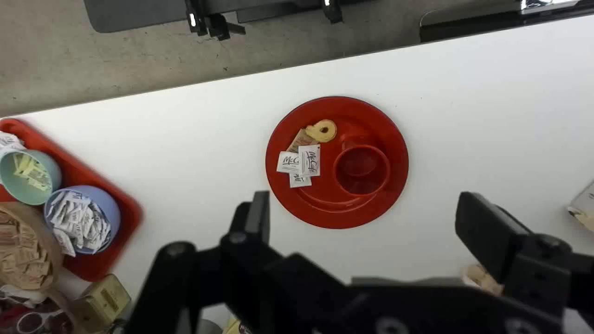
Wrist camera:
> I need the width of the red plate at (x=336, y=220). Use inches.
10.4
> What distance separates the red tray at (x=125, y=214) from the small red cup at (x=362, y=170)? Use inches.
20.2
